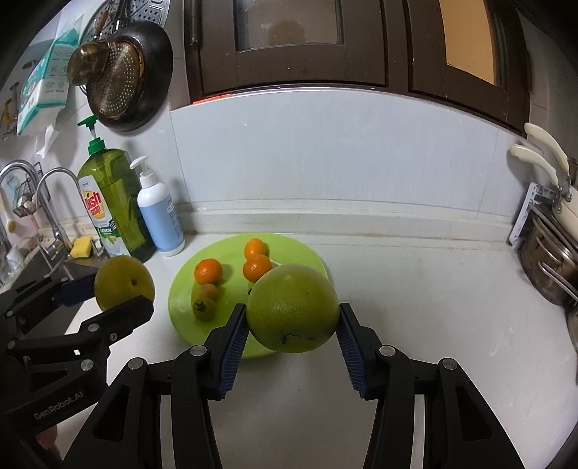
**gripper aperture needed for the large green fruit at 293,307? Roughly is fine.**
approximately 5 cm

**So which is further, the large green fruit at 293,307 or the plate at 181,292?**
the plate

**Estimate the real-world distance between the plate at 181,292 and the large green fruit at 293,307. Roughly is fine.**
approximately 24 cm

